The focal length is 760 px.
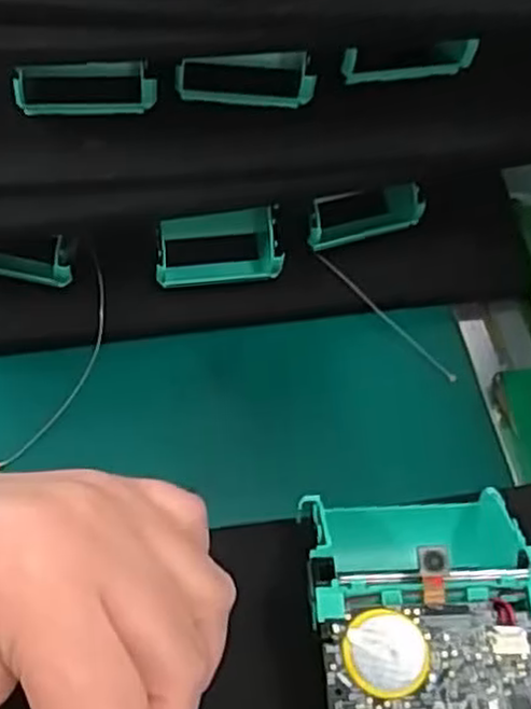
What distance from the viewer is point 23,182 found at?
14.56 inches

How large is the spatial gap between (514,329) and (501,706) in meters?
0.294

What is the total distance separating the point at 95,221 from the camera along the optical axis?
0.379 meters

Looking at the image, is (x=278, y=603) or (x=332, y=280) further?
(x=332, y=280)

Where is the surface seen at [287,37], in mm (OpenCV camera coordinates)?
(8, -143, 348)

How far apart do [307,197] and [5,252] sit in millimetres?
175

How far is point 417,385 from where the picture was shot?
44.6cm

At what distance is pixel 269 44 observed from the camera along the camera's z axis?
0.349 meters

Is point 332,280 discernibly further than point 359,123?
Yes

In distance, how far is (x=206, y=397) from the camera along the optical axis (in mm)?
437

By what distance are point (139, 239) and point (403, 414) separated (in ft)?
0.580

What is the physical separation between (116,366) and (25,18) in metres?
0.187

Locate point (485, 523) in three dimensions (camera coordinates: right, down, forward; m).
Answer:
(0.078, 0.062, 0.294)

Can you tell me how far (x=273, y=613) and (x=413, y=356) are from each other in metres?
0.216

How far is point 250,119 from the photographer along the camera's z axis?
1.309ft

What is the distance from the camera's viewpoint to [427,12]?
1.146 feet

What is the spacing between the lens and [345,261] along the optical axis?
1.510 feet

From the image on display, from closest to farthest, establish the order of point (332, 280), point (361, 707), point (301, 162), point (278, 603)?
point (361, 707) → point (278, 603) → point (301, 162) → point (332, 280)

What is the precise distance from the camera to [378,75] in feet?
1.334

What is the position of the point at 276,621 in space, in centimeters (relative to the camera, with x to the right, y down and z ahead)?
(0.2, 9.3, 26.9)

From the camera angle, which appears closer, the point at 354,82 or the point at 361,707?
the point at 361,707

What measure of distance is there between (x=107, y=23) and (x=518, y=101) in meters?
0.213

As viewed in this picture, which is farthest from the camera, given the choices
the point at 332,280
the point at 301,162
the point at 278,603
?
the point at 332,280
